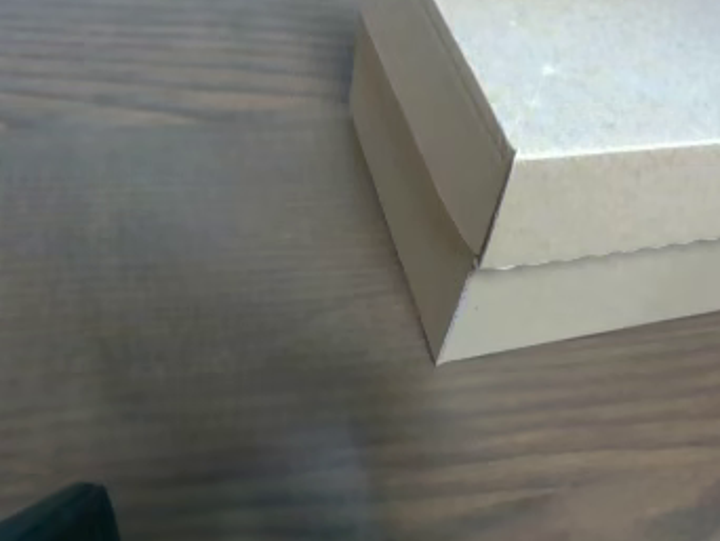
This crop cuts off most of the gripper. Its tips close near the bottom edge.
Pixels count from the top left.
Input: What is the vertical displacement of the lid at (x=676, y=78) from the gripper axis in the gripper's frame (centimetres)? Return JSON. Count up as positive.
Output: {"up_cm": 3.9}
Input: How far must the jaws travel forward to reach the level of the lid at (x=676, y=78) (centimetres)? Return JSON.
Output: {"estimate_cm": 12.3}
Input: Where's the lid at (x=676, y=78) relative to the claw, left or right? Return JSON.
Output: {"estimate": "right"}
